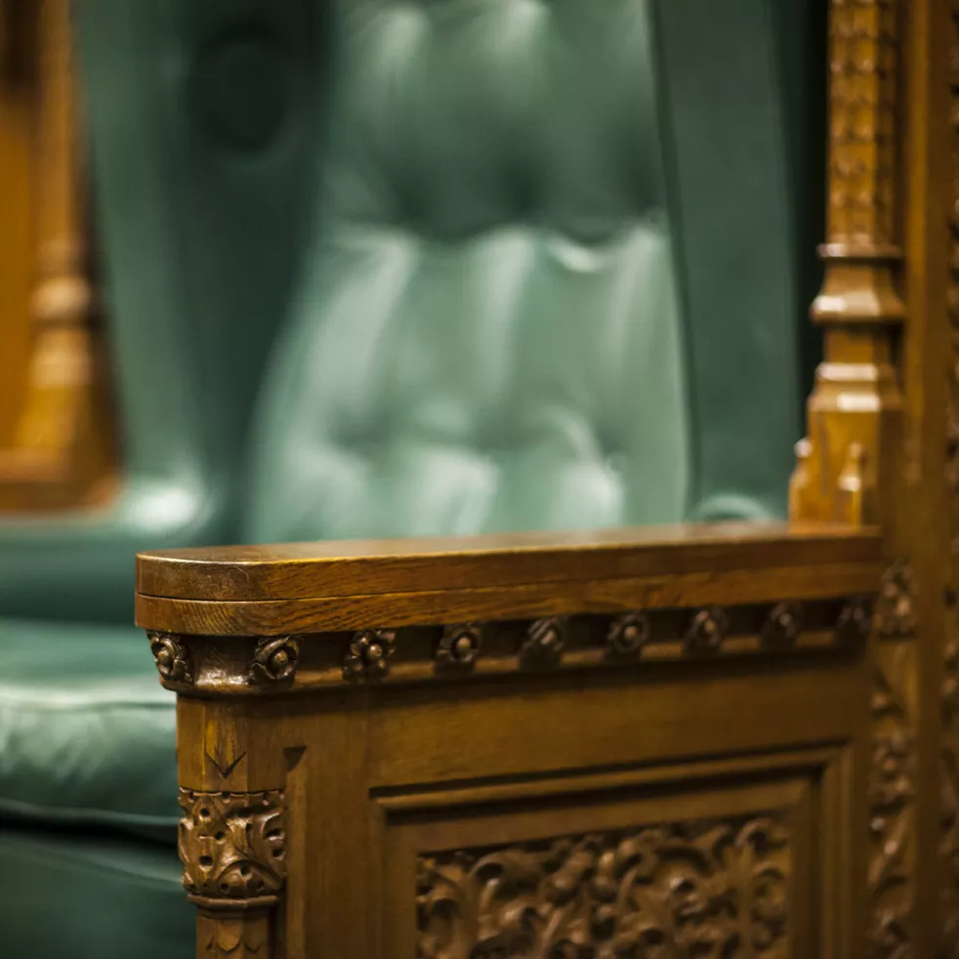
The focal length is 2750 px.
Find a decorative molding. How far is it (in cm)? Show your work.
Location: (506, 647)
Opposite edges: (160, 671), (869, 624)
Size in the image = √((869 - 160)² + (671 - 624)²) = 711 px
Physical size ≈ 50.0 cm
Distance from the camera = focal length × physical size / size in the image = 2750 × 50.0 / 711 = 193.4 cm
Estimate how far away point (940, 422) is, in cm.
222.0
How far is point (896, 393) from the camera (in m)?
2.196
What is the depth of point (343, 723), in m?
1.875
